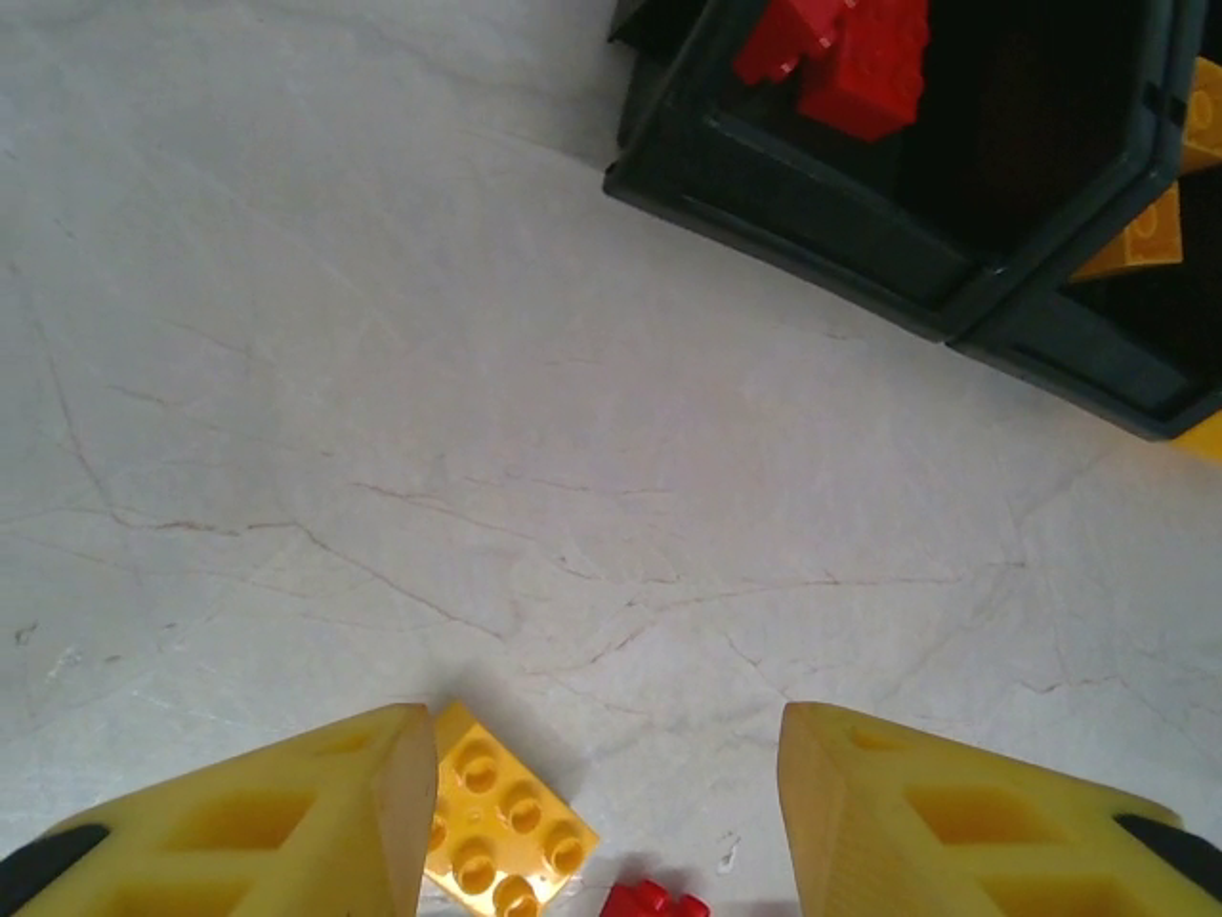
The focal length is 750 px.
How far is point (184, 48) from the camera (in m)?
0.16
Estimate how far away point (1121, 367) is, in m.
0.25
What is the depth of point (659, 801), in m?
0.22
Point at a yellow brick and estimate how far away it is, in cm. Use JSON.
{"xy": [501, 833], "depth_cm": 17.4}
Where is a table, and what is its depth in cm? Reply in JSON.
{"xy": [382, 383], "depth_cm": 18.1}
